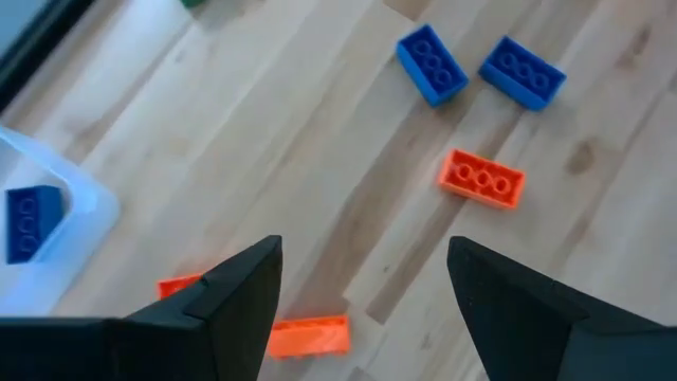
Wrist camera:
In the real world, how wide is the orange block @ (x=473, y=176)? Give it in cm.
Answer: 3.4 cm
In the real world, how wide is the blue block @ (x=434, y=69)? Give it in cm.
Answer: 3.7 cm
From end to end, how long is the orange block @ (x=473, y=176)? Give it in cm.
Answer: 6.6 cm
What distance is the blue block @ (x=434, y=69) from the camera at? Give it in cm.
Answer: 29.8 cm
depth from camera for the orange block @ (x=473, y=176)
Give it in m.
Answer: 0.286 m
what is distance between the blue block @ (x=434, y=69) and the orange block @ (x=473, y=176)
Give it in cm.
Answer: 9.9 cm
